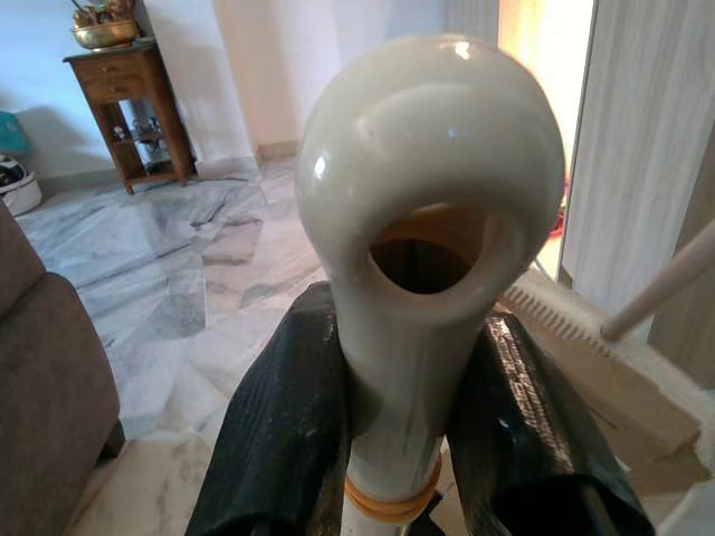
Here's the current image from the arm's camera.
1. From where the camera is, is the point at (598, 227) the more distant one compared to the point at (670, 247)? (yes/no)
Yes.
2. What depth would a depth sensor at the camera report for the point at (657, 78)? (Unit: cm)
76.2
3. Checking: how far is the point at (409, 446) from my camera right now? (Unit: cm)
8.2
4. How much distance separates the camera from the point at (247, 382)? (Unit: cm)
7.7
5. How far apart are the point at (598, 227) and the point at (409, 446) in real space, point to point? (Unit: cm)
106.3
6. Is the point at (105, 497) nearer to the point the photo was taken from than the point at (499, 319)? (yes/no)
No.
